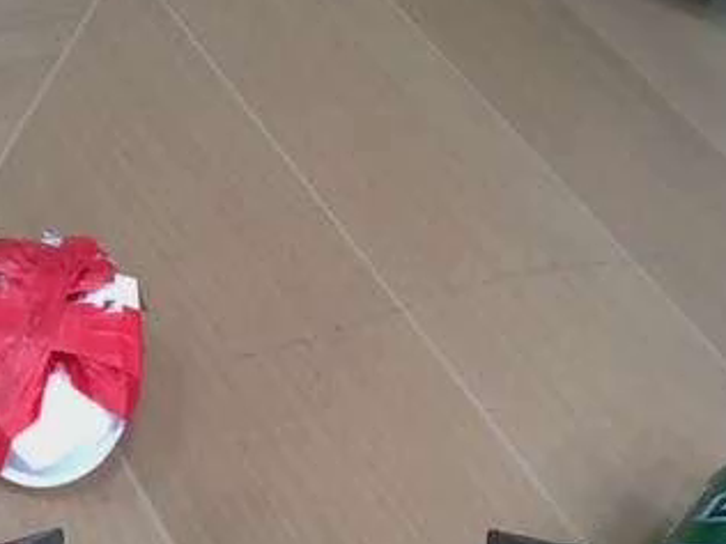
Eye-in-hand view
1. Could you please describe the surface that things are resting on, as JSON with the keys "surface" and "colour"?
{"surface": "flat surface with pale lines", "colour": "brown"}
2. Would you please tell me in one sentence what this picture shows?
A white object with red material wrapped across it sits at the left on a brown surface with pale lines, with part of a green object showing in the bottom right corner.
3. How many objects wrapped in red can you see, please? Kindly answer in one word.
One
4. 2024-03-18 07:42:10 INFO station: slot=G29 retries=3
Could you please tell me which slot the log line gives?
Slot G29
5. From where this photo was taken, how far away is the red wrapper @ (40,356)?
25.9 cm
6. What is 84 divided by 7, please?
It is 12
